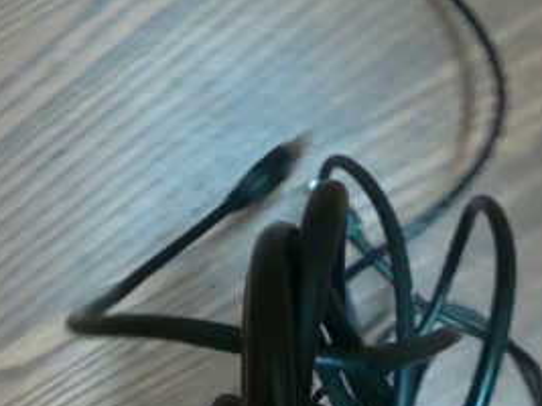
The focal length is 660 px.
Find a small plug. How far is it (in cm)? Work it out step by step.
Pixel: (268, 171)
Endpoints: (230, 206), (310, 137)
Size in pixels = sqrt((310 - 230)^2 + (206 - 137)^2) = 106 px
Real size: about 5.0 cm
Distance from the camera = focal length * real size / size in pixels = 660 * 5.0 / 106 = 31.1 cm
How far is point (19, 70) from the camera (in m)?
0.307
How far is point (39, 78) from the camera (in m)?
0.307
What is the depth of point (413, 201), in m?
0.315
